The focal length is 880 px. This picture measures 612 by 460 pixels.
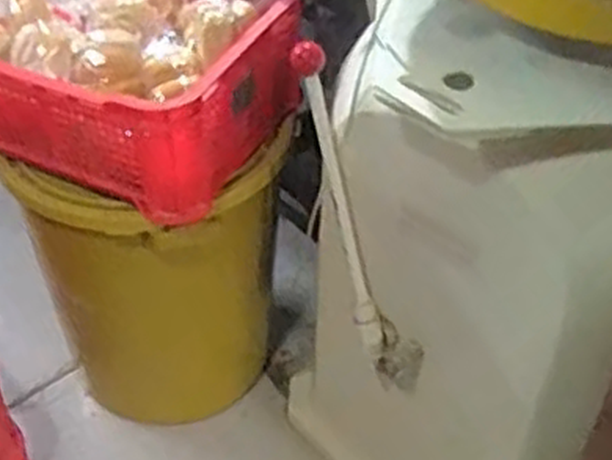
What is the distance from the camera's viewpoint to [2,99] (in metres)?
1.055

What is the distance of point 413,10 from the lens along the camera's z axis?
0.938 m

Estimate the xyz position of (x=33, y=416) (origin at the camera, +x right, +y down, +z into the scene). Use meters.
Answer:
(-0.471, 0.322, 1.469)

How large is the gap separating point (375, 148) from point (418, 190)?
7.8 centimetres

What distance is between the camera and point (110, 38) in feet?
3.576

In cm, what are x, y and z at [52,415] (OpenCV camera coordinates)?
(-44.2, 32.2, 148.4)

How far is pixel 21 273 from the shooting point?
1.582m

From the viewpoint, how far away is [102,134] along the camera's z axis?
1.034 meters

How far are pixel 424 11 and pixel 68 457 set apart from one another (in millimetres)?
987

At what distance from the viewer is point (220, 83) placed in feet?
3.333

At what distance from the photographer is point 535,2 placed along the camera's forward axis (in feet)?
2.804

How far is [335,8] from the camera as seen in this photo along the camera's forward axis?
1111mm

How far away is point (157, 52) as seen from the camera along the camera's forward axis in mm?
1074

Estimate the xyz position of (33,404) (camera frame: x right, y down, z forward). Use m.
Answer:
(-0.471, 0.300, 1.469)
